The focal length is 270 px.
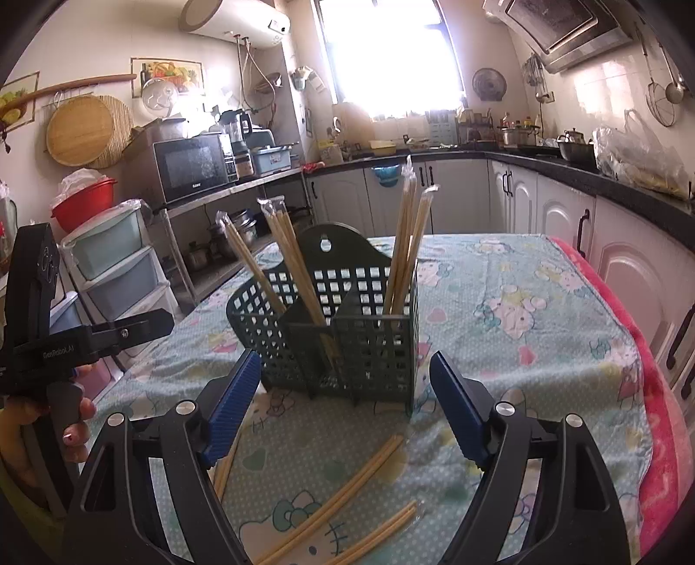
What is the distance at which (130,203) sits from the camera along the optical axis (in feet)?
2.17

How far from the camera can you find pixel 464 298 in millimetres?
370

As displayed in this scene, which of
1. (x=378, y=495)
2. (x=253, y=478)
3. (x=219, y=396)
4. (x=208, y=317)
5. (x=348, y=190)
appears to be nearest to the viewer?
(x=219, y=396)

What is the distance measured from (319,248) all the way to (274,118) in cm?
211.4

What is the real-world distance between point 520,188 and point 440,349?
100.7 centimetres

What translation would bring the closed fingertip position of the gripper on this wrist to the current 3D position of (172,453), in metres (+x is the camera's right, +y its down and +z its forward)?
(-0.049, 0.010, -0.078)

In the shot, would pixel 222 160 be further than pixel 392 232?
No

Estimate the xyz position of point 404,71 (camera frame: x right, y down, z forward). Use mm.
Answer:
(508, -1835, 1695)

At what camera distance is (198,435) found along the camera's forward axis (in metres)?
0.07

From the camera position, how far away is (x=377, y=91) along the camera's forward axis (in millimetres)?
1857

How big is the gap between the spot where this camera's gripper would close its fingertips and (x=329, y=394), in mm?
158

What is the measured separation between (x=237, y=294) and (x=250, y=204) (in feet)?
5.79

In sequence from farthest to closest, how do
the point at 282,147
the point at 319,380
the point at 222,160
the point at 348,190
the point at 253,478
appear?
the point at 348,190
the point at 282,147
the point at 222,160
the point at 319,380
the point at 253,478

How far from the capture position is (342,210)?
6.031 feet

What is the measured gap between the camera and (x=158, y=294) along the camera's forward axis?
0.82 meters

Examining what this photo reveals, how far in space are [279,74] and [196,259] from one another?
63.87 inches

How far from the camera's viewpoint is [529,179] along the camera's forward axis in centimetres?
77.1

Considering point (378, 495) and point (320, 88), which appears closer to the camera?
point (378, 495)

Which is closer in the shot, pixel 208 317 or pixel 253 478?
pixel 253 478

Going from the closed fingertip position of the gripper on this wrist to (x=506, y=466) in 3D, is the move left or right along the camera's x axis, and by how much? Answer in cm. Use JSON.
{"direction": "right", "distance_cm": 4.1}

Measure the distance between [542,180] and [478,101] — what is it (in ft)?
4.92

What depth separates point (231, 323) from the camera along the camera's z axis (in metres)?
0.25

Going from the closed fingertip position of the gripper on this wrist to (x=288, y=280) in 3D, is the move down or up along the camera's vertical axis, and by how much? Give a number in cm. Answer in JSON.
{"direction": "up", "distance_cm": 4.3}

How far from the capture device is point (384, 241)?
64.2cm

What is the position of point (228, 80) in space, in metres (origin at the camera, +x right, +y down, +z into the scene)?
(-0.861, -1.514, 1.383)

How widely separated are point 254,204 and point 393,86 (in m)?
1.55

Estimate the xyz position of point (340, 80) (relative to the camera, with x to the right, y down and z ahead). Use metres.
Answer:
(-0.041, -1.851, 1.885)
